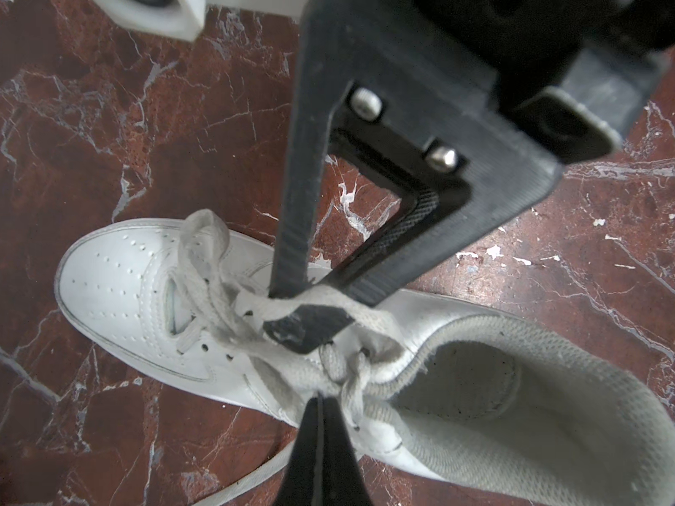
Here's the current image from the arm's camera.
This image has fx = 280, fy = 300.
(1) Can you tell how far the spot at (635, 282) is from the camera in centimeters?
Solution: 22.1 centimetres
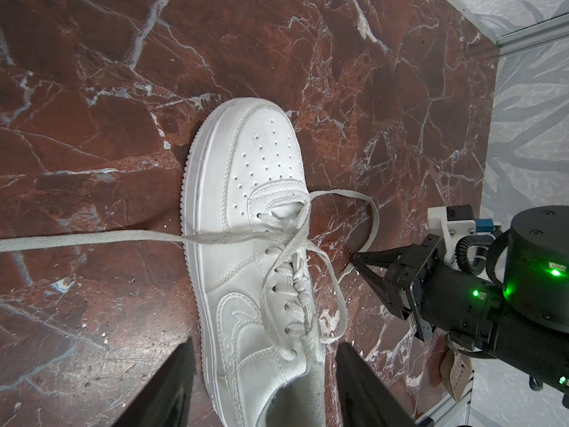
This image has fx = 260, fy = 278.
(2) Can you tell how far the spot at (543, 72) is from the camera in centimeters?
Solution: 58.2 centimetres
